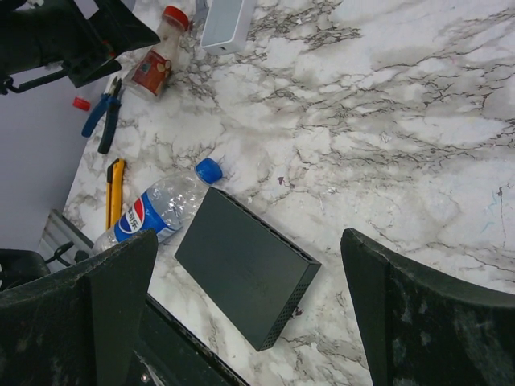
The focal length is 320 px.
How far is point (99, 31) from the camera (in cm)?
37.7
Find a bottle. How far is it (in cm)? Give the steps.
Pixel: (169, 204)
Opposite edges: (143, 195), (175, 231)
Apparent size = √((175 - 143)² + (231 - 195)²) = 48 px
True size ≈ 6.4 cm
Depth = focal length × true size / apparent size = 320 × 6.4 / 48 = 42.7 cm
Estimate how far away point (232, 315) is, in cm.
32.0
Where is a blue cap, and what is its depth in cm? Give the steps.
Pixel: (208, 169)
Opposite edges: (200, 162), (218, 180)
Apparent size = √((218 - 200)² + (180 - 162)²) = 25 px
True size ≈ 3.0 cm
Depth = focal length × true size / apparent size = 320 × 3.0 / 25 = 38.4 cm
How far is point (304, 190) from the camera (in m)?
0.326
